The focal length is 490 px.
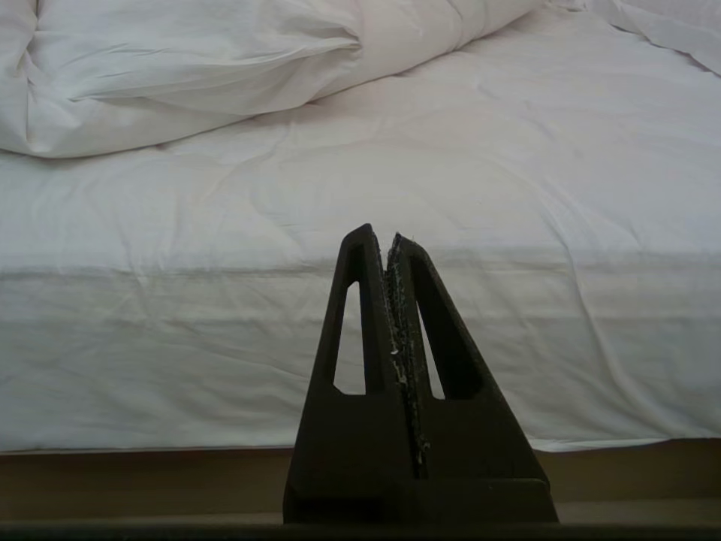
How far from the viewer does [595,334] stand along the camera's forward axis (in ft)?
1.397

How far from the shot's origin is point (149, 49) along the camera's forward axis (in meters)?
0.439

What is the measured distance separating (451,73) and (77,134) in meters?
0.510

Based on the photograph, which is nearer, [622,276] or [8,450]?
[622,276]

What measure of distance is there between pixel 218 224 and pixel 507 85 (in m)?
0.472

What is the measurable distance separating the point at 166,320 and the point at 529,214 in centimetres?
32.4

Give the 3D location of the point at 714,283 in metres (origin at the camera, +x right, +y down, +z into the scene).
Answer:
(0.303, 0.011, 0.418)

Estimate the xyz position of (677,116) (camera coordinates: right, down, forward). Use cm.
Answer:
(37.0, -18.0, 56.9)

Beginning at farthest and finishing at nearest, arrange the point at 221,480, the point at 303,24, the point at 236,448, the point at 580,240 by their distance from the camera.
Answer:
1. the point at 221,480
2. the point at 236,448
3. the point at 303,24
4. the point at 580,240

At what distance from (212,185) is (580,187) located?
0.339 meters

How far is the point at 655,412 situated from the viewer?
48.7cm

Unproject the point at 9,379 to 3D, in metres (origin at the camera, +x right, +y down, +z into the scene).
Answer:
(-0.334, 0.103, 0.447)

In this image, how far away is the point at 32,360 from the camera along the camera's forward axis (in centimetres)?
43.7

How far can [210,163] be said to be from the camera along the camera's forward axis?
0.481 meters

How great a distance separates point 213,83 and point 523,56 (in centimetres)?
55.5

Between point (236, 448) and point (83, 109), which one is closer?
point (83, 109)

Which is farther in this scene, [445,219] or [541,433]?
[541,433]

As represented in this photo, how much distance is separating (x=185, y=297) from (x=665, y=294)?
0.410m

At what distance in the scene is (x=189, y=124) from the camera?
0.497 meters

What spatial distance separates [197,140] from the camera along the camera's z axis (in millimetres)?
514

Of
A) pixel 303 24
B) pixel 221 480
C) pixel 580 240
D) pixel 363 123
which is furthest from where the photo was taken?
pixel 221 480

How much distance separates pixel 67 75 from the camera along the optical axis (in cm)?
42.3

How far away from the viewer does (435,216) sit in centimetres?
41.3
